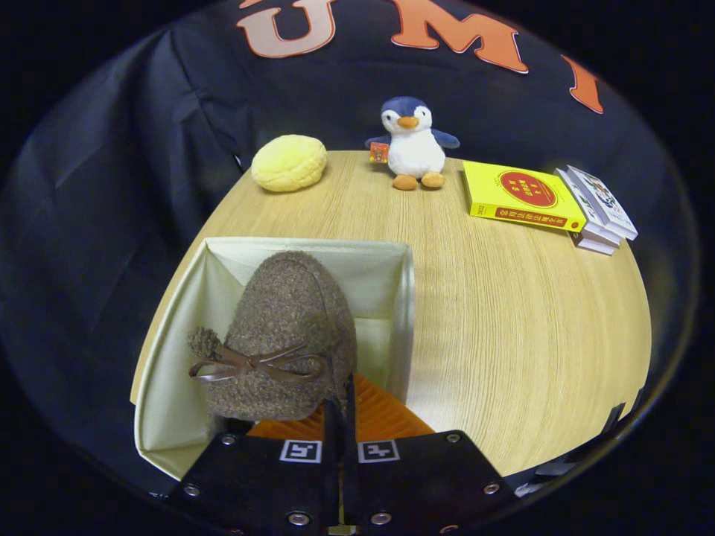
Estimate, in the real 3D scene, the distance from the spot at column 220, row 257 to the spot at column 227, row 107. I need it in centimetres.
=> 82.1
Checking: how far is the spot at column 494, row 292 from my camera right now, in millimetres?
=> 332
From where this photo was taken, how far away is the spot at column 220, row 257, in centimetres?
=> 22.0
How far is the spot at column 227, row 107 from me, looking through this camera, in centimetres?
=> 59.6
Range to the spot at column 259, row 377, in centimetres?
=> 10.4
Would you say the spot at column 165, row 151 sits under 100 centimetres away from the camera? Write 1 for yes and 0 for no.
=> 1
